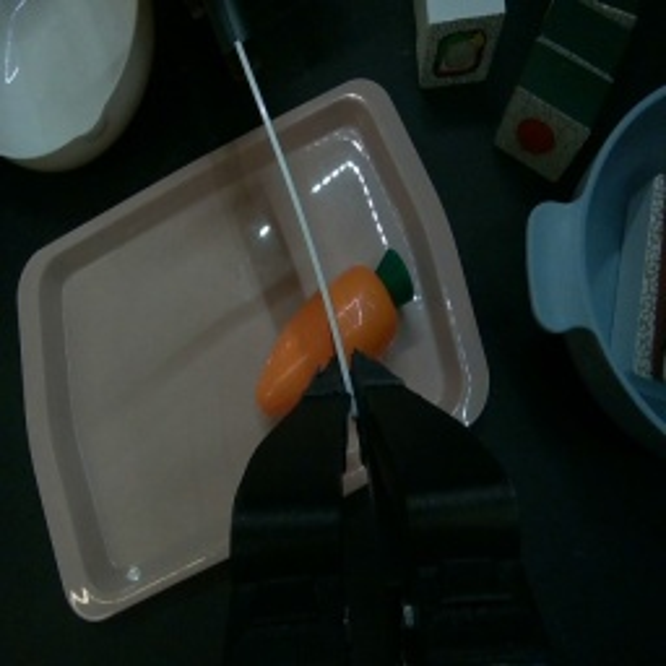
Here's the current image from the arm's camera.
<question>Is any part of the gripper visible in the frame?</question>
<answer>Yes, its black jaws are.</answer>
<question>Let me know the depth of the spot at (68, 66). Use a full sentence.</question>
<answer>The distance between the lens and the spot at (68, 66) is 242 mm.</answer>
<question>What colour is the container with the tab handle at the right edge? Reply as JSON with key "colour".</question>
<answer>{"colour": "blue"}</answer>
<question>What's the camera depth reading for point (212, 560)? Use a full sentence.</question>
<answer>From the look of it, point (212, 560) is 184 mm from the camera.</answer>
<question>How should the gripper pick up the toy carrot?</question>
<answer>Close the jaws gently across its narrow width, since the surface looks smooth and could slip.</answer>
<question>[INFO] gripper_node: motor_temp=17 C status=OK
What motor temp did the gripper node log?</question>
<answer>The gripper node logged a motor temperature of 17 C.</answer>
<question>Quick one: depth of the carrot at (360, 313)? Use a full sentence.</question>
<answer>From the viewpoint of this photo, the carrot at (360, 313) is 181 mm away.</answer>
